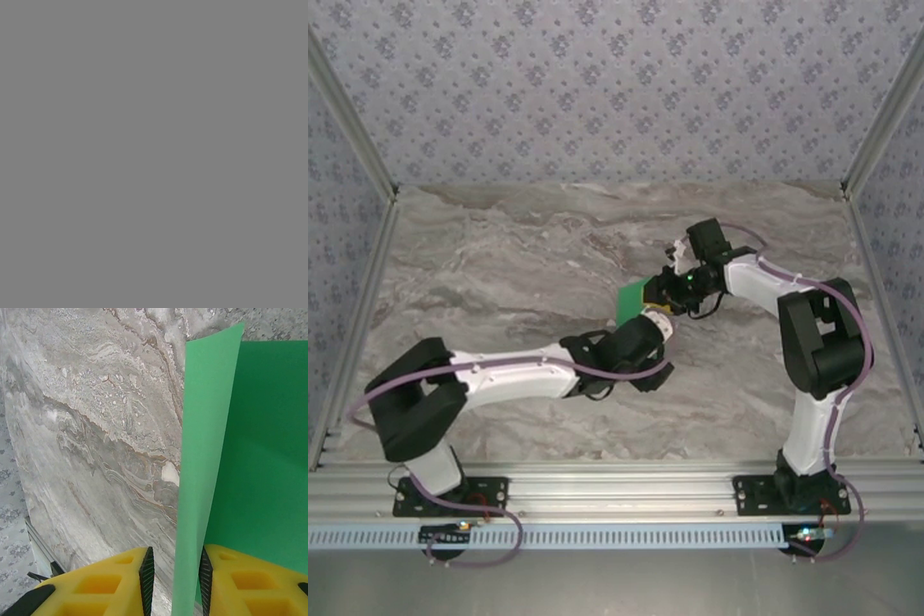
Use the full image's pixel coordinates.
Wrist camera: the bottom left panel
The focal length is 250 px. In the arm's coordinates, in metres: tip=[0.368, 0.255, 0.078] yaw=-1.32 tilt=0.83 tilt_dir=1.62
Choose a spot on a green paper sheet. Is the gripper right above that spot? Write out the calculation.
Green paper sheet: pixel (288, 436)
Going straight down, the gripper lands at: (255, 507)
Gap right in the picture ≈ 0.013 m
Gap up in the picture ≈ 0.039 m
Picture right, in the arm's axes = (cos(yaw), sin(yaw)) = (cos(-1.32), sin(-1.32)) = (0.248, -0.969)
Picture up, in the arm's axes = (-sin(yaw), cos(yaw)) = (0.969, 0.248)
Move = gap right · picture right + gap up · picture up = 0.013 · (0.248, -0.969) + 0.039 · (0.969, 0.248) = (0.041, -0.003) m
Target = tip + move = (0.368, 0.255) + (0.041, -0.003) = (0.409, 0.252) m
Length of the move = √(0.041² + (-0.003)²) = 0.041 m
Lined up (within 0.02 m)? 0.041 ≥ 0.02, so no
